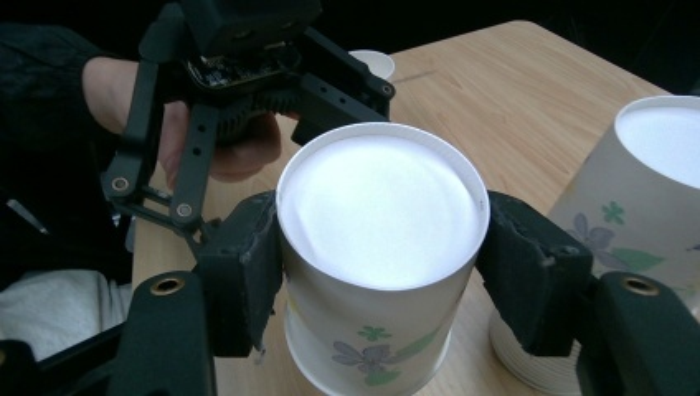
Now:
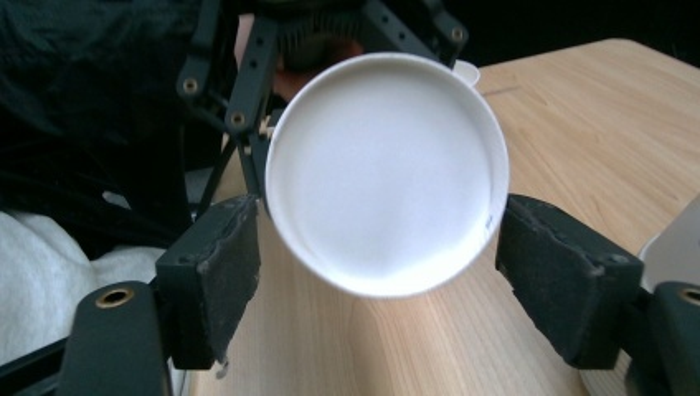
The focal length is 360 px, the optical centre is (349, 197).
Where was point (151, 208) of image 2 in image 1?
[64, 223]
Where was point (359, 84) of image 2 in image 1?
moved
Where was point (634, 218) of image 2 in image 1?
[535, 193]
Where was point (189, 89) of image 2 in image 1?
moved
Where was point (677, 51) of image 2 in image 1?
[576, 25]
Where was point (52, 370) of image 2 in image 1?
on the gripper
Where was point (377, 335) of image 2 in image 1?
hidden
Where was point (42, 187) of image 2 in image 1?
out of view
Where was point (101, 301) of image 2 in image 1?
on the gripper
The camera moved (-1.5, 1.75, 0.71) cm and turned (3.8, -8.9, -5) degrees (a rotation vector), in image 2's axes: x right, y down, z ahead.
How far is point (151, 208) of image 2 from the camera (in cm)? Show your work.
Same point in image 1: (64, 223)
Lens distortion: small
With the camera's turn undone = (64, 223) rotated by (-3.8, 8.9, 5) degrees = (143, 223)
Shift in y = 223 − 208 = 15 px
Pixels from centre = 223 − 197 = 26 px
Depth = (focal length × move down − pixels from centre × move ahead) ÷ shift = (360 × 1.75 − 26 × 0.71) ÷ 15 = (630 − 18.46) ÷ 15 = 611.54 ÷ 15 = 40.8 cm
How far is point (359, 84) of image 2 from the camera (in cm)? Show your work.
Same point in image 1: it moved, so can't triangulate
Depth ≈ 11.2 cm
